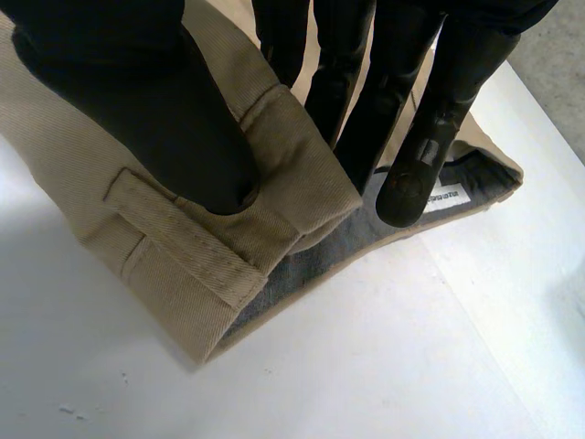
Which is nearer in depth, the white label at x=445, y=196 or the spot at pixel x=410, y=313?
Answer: The spot at pixel x=410, y=313.
